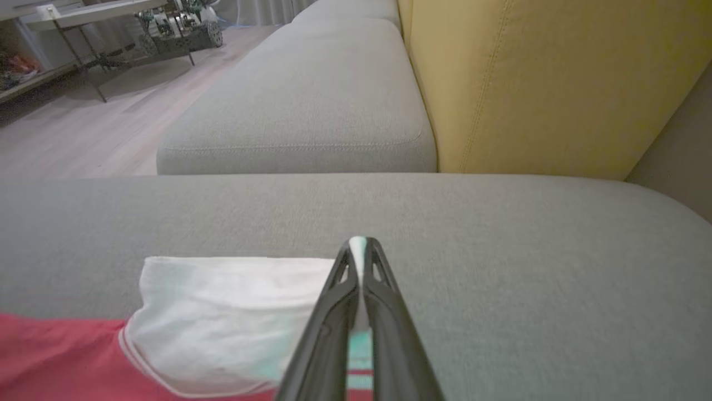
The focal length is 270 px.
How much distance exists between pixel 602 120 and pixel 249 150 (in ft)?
1.805

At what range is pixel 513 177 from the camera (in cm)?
35.2

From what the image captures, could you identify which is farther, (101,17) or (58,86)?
(58,86)

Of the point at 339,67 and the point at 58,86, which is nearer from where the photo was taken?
the point at 339,67

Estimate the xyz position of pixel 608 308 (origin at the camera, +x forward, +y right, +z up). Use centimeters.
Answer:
(20.6, 19.5, -6.6)

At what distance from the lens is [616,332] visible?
19.3 centimetres

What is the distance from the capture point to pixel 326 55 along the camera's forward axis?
0.747 metres

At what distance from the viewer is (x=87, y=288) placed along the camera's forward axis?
0.234 meters

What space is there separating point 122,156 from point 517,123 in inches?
58.61

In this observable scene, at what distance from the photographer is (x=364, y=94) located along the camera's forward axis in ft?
1.885

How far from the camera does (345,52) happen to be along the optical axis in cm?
77.1

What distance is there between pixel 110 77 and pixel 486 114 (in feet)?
9.204

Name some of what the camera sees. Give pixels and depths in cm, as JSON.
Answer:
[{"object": "yellow backrest", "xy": [557, 83], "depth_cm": 34.2}]

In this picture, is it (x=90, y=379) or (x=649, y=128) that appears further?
(x=649, y=128)

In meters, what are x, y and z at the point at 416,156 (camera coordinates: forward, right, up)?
(0.506, 0.112, 0.124)

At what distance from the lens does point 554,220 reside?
279mm

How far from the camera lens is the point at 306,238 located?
265 mm

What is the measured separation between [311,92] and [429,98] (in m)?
0.258
